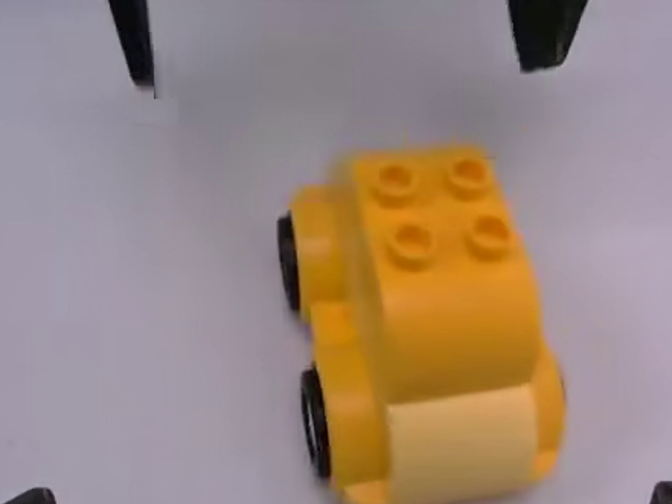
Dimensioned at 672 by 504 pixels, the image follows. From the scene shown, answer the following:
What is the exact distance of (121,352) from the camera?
169mm

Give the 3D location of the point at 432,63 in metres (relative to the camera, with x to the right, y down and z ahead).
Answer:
(0.040, -0.078, 0.255)

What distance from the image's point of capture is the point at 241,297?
0.596 feet

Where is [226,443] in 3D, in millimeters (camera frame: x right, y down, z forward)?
(-29, 51, 154)

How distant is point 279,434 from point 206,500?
2.5 centimetres

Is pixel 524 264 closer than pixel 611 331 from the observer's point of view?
Yes

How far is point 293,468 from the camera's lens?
0.151 metres

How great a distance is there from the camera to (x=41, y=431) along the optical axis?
0.154 metres

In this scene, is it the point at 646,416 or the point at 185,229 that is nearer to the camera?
the point at 646,416

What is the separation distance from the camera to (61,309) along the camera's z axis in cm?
17.6

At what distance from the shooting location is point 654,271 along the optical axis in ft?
0.641

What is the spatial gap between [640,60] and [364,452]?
0.741 ft

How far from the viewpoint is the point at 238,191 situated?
20.8 centimetres

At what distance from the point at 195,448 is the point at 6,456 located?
4.8 centimetres

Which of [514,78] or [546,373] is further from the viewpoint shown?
[514,78]

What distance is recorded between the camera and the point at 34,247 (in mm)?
189

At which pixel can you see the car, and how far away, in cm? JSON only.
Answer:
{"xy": [448, 317], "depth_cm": 12.1}

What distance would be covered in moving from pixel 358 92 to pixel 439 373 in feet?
0.485
